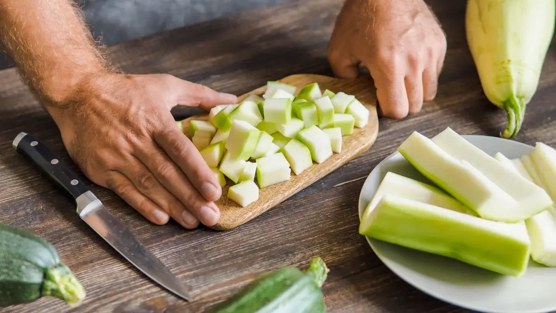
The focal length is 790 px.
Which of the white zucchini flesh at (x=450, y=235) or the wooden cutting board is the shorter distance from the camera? Between the white zucchini flesh at (x=450, y=235) and the wooden cutting board, the one that comes first in depth is the white zucchini flesh.
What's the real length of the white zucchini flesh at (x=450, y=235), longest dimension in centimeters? The real-world length of the white zucchini flesh at (x=450, y=235) comes to approximately 13.1 centimeters.
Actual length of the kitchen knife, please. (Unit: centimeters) Along its longest axis, the kitchen knife measures 21.2 centimeters.
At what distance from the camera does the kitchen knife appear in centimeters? In camera coordinates, the kitchen knife has a depth of 70.7 centimeters.
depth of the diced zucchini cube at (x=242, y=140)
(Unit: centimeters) The distance between the camera and the diced zucchini cube at (x=242, y=140) comes out to 73.4 centimeters.
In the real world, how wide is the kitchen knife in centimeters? Measured across, the kitchen knife comes to 2.0 centimeters.
